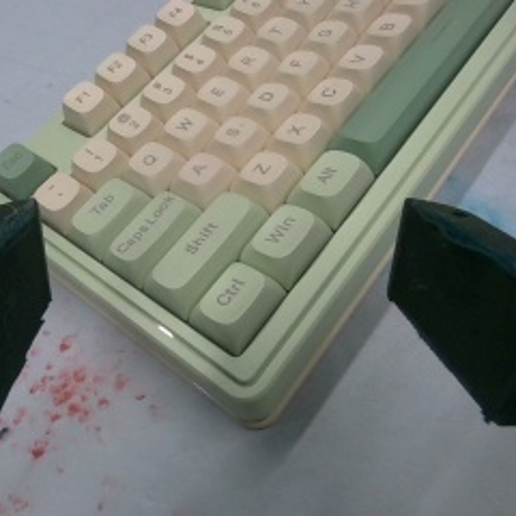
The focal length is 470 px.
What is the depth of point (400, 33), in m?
0.162
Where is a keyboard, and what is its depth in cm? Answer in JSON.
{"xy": [222, 166], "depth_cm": 15.1}
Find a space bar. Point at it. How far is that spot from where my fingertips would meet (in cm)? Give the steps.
Where the fingertips would meet: pixel (216, 238), depth ≈ 10.8 cm
Space bar: pixel (370, 136), depth ≈ 14.2 cm
Ahead = object depth − fingertip depth = 14.2 − 10.8 = 3.4 cm
Right of the fingertips ≈ 4.8 cm
Down from the fingertips ≈ -3.3 cm
Distance = √(ahead² + right² + down²) = √(3.4² + 4.8² + (-3.3)²) = 6.7 cm
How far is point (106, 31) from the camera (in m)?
0.290
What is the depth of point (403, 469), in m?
0.116
